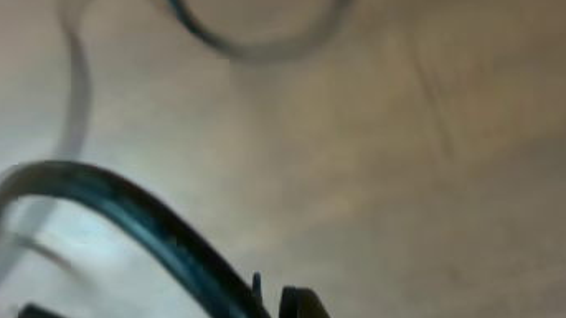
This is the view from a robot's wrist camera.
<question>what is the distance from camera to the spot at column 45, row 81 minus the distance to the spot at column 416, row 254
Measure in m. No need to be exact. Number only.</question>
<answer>0.09</answer>
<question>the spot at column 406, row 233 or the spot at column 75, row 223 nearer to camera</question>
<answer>spot at column 406, row 233</answer>
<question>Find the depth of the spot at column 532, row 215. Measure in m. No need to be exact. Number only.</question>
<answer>0.32</answer>
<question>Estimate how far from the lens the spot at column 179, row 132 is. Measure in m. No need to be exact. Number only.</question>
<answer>0.39</answer>
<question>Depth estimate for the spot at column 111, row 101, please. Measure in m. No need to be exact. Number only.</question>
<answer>0.41</answer>
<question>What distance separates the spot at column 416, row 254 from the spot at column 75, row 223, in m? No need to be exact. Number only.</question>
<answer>0.25</answer>
